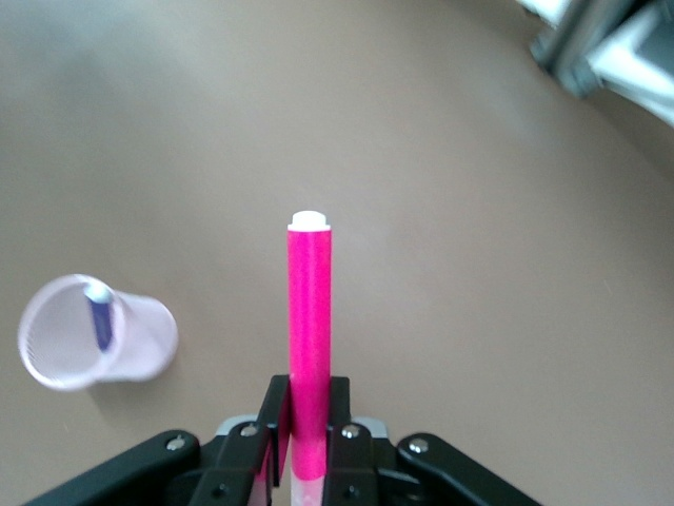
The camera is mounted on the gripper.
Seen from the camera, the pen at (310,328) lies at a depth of 0.138 m.
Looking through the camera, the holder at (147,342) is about 0.385 m away.
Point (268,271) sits 0.424 m from the camera.
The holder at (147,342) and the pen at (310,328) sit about 0.306 m from each other.
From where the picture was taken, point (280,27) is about 0.497 m away.
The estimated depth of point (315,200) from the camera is 0.437 m.
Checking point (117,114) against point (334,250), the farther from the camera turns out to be point (117,114).
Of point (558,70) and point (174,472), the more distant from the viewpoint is point (558,70).
